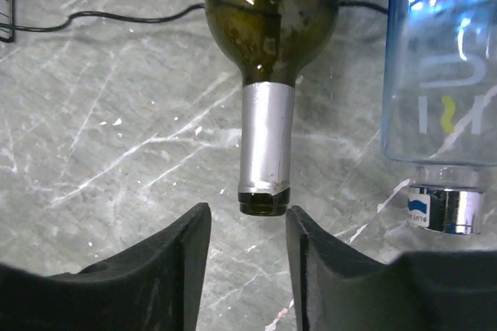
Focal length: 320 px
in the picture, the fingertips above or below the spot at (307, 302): Above
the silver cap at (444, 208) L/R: Right
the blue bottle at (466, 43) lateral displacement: Right: 10cm
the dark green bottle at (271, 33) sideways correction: Right: 1cm
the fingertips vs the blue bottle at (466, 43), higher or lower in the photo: Lower
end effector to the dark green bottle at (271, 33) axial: 8cm
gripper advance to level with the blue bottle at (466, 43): 6cm
